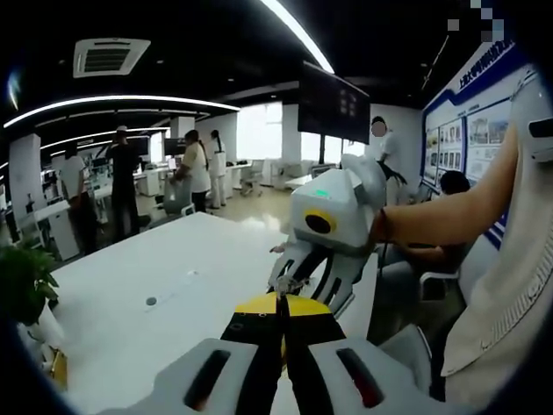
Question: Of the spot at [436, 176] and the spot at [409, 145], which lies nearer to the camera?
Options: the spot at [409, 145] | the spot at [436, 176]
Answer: the spot at [436, 176]

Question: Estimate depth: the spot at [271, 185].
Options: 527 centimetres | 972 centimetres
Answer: 527 centimetres

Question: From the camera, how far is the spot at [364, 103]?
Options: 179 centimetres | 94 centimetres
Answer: 94 centimetres

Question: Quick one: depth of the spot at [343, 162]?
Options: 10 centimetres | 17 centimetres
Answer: 17 centimetres

